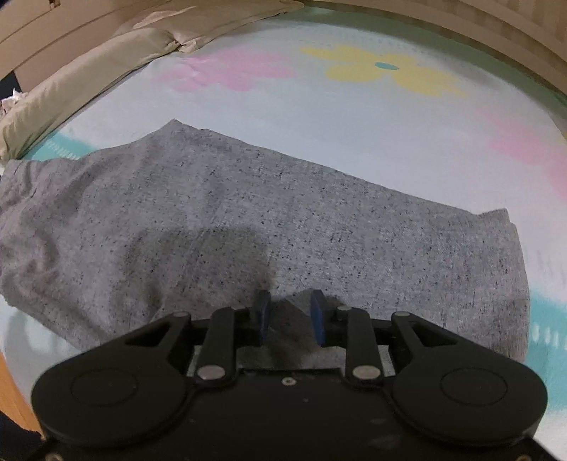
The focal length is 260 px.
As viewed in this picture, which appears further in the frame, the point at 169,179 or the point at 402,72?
the point at 402,72

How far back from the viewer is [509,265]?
0.496 feet

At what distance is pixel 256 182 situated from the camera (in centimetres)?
20.4

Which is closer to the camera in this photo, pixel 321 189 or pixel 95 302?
pixel 95 302

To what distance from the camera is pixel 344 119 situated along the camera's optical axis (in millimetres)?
298

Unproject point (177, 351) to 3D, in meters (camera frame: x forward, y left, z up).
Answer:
(0.067, 0.032, -0.033)

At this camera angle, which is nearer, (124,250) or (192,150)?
(124,250)

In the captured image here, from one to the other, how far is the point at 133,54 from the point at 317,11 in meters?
0.763

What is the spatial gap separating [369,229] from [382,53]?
537 mm

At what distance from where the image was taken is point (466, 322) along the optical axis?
5.45 inches

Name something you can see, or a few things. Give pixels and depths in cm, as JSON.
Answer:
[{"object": "sheet", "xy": [319, 117], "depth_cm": 30.0}, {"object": "pants", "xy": [247, 220], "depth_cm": 17.3}]

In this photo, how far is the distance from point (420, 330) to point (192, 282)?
120 millimetres

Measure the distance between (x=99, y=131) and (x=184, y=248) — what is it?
33.6 centimetres

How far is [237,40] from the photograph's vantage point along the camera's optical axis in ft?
1.746

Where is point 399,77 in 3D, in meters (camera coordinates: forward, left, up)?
(0.391, -0.202, 0.294)

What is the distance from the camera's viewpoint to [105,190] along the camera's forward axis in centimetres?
19.1

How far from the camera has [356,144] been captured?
0.269 meters

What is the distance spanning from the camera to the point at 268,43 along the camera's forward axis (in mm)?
500
